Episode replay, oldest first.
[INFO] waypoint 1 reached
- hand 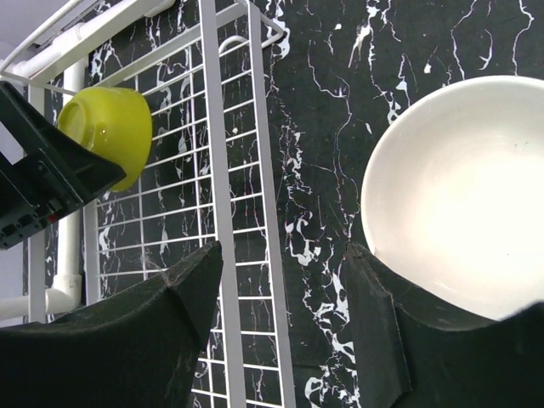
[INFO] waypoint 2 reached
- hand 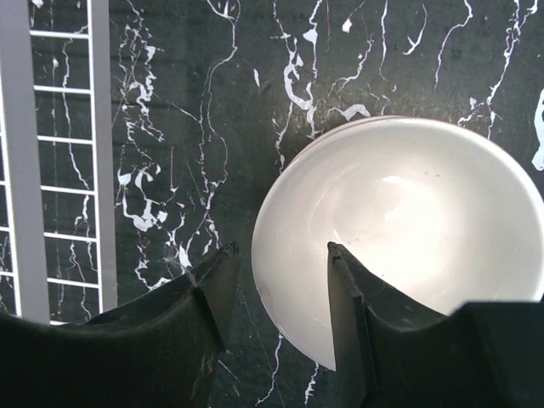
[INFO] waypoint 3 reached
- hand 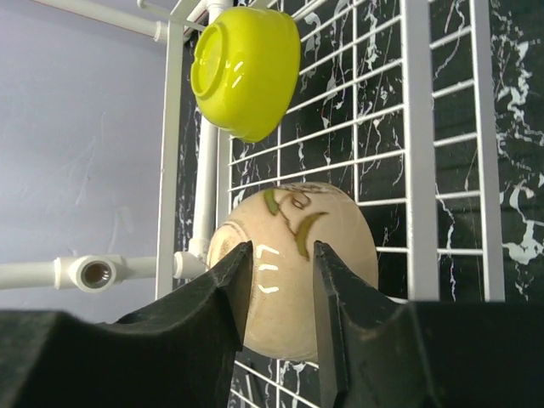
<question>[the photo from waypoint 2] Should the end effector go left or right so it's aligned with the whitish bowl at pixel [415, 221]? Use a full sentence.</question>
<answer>With the gripper as reference, the whitish bowl at pixel [415, 221] sits to the right.</answer>
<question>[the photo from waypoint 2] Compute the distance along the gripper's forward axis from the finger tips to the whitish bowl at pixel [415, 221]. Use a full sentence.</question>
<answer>Moving straight along its axis, the tool tip reaches the level of the whitish bowl at pixel [415, 221] after 0.036 meters.</answer>
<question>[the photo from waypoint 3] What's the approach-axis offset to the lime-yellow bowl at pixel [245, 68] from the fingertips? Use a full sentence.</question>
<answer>The approach-axis offset between the TCP and the lime-yellow bowl at pixel [245, 68] is 0.169 meters.</answer>
